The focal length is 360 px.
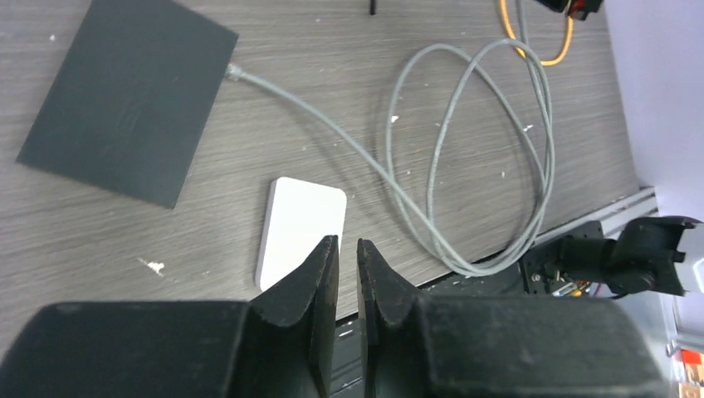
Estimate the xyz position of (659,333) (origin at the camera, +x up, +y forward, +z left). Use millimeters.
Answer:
(-243, 652, -566)

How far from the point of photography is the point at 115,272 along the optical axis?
0.275 meters

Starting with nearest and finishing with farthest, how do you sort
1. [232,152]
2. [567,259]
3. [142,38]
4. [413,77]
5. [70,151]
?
[70,151]
[142,38]
[232,152]
[413,77]
[567,259]

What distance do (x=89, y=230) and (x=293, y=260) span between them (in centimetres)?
15.8

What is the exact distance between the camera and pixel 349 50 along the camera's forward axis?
38.4 centimetres

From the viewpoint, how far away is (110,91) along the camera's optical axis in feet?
0.851

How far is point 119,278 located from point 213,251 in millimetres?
72

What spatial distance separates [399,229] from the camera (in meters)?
0.400

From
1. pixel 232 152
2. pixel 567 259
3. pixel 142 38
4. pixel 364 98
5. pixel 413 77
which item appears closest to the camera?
pixel 142 38

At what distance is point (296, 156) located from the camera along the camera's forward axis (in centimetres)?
34.9

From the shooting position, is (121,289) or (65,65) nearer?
(65,65)

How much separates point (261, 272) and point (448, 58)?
1.130ft

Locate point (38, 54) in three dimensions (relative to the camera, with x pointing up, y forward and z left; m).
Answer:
(0.108, 0.260, 0.229)

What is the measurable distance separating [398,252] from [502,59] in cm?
31.8

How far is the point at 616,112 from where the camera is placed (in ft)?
2.077

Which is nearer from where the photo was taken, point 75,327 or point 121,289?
point 75,327

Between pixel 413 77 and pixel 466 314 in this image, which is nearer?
pixel 466 314

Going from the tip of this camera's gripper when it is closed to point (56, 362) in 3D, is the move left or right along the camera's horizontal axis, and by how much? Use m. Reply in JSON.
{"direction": "left", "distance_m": 0.023}

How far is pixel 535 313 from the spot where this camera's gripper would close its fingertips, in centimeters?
11.8

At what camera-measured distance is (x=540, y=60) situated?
0.535 m

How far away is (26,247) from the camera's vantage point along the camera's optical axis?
0.251m

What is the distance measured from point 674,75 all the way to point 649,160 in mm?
151

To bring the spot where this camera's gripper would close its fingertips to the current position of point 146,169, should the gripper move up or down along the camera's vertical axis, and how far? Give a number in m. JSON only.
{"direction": "up", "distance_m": 0.042}

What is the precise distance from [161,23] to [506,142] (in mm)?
423

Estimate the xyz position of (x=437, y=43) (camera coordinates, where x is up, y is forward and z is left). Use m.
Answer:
(0.197, 0.443, -0.107)

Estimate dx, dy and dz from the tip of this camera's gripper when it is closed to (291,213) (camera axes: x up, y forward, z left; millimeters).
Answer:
(7, 170, 51)

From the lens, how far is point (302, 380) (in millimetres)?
64
